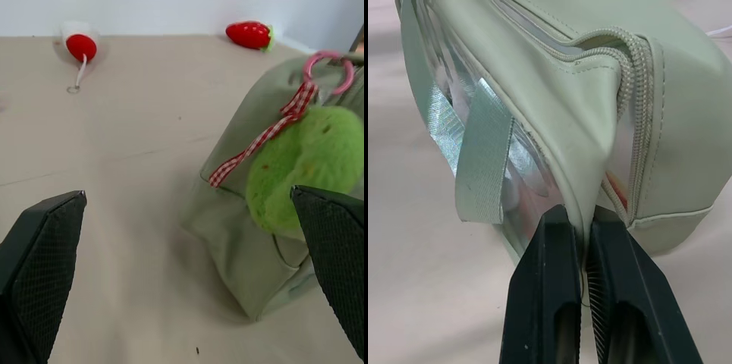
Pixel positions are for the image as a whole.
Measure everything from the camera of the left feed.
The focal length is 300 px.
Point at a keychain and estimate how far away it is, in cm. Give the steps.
Position in the image: (306, 171)
Edge pixels: (278, 122), (355, 185)
Apparent size = sqrt((355 - 278)^2 + (185 - 122)^2) = 99 px
True size ≈ 4.4 cm
Distance from the camera = focal length * true size / apparent size = 300 * 4.4 / 99 = 13.3 cm
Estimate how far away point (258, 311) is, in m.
0.19
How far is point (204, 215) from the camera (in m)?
0.21
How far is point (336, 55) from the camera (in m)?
0.15
